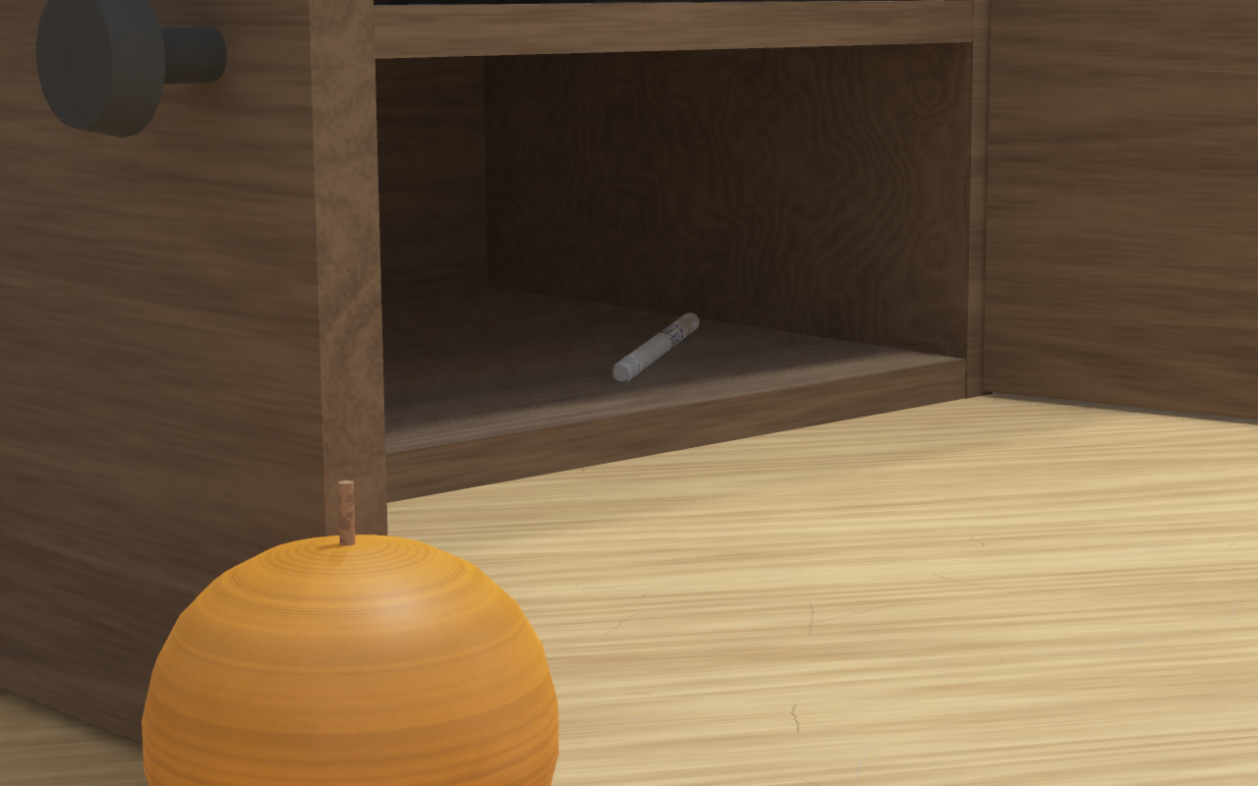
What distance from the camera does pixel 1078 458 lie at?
72.6 cm

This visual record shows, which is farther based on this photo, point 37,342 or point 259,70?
point 37,342

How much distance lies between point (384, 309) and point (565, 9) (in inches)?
12.23

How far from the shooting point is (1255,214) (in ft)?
2.522

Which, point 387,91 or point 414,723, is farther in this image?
point 387,91

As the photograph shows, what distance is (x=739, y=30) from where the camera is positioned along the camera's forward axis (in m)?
0.738

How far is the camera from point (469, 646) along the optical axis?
1.130 feet

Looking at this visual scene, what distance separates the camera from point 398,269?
3.346 ft

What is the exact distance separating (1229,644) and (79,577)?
0.259m

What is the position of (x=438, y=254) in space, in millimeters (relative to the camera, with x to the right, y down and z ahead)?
(-88, -64, 1034)

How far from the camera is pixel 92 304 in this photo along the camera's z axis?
0.437 metres

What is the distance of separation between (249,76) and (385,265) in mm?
624

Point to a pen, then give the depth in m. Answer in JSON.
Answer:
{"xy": [654, 348], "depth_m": 0.823}

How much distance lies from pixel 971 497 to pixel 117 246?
0.320 metres

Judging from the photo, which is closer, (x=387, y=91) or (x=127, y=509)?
(x=127, y=509)

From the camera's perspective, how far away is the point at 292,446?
398 millimetres

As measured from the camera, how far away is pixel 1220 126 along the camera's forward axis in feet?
2.531

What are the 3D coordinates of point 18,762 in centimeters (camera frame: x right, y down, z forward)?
(-12.1, 7.3, 44.3)
